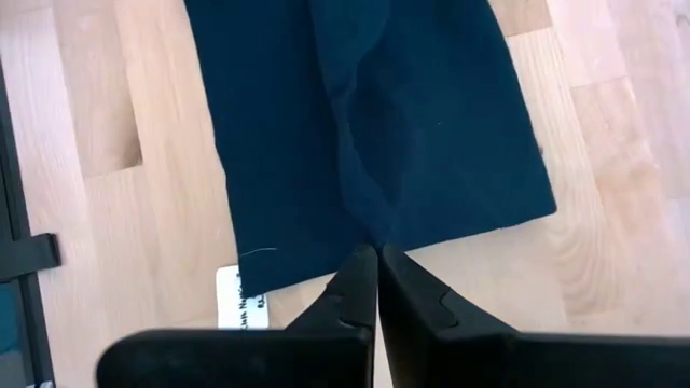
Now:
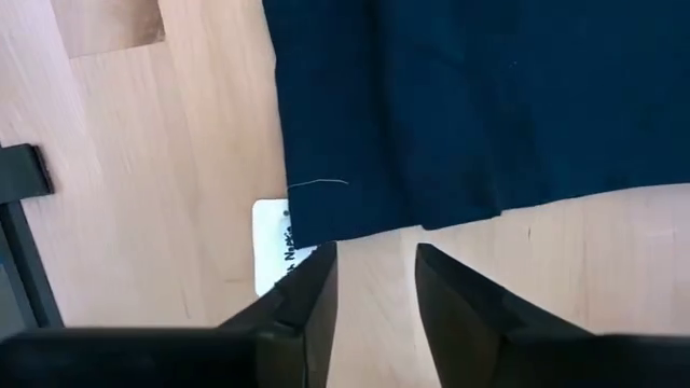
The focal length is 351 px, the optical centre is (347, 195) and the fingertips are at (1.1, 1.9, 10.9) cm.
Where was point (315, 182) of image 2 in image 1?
[257, 251]
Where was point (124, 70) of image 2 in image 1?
[116, 185]
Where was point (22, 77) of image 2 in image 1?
[52, 192]
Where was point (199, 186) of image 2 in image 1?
[166, 260]
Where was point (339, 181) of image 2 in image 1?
[273, 249]
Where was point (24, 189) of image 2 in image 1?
[40, 263]
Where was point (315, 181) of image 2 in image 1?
[256, 250]
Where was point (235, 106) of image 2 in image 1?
[188, 206]
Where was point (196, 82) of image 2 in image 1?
[161, 190]
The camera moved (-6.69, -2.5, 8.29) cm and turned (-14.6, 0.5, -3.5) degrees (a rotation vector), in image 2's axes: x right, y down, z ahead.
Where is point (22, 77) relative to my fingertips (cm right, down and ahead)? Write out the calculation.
In image 1: (52, 192)
Lens distortion: small, but the point shifts too little to triangulate reliably
Depth by eye ≈ 16.2 cm
Right of the camera ≈ -15.2 cm
Down from the camera ≈ -5.5 cm
Offset = (right, down, depth) − fingertips = (-15.2, -5.5, 16.2) − (1.1, 1.9, 10.9) = (-16.3, -7.4, 5.3) cm
Between the fingers? no
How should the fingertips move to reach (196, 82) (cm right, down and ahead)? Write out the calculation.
In image 1: (161, 190)
Lens distortion: small
With the camera's turn undone = (161, 190) rotated by (14.6, -0.5, 3.5) degrees = (153, 86)
Shift in x = 153 − 196 = -43 px
Pixels from centre = 153 − 347 = -194 px
Depth = (focal length × move right − pixels from centre × move ahead) ÷ shift = (351 × (-6.69) − (-194) × 8.29) ÷ (-43) = (-2348.19 − (-1608.26)) ÷ (-43) = -739.93 ÷ (-43) = 17.2 cm
Right of the camera = (x − centre x) × depth ÷ focal length = (196 − 347) × 17.2 ÷ 351 = -7.4 cm
Down from the camera = (y − centre y) × depth ÷ focal length = (82 − 195) × 17.2 ÷ 351 = -5.5 cm
Offset = (right, down, depth) − fingertips = (-7.4, -5.5, 17.2) − (1.1, 1.9, 10.9) = (-8.5, -7.4, 6.3) cm
Between the fingers? no
